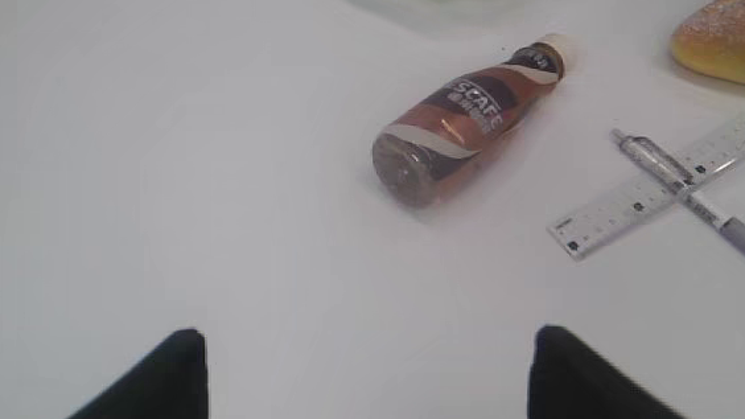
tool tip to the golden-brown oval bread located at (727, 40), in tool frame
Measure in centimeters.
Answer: Right 24.8 cm / up 1.6 cm / forward 35.9 cm.
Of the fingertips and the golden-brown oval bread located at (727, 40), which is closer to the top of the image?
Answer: The golden-brown oval bread located at (727, 40).
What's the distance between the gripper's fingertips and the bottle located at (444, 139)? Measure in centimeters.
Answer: 27.7 cm.
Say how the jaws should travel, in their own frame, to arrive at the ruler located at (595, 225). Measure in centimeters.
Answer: Right 14.6 cm / down 8.8 cm / forward 27.9 cm.
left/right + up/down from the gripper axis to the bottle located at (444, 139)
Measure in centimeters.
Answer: Right 4.8 cm / down 3.0 cm.
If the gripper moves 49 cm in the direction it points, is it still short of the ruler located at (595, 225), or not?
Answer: No.
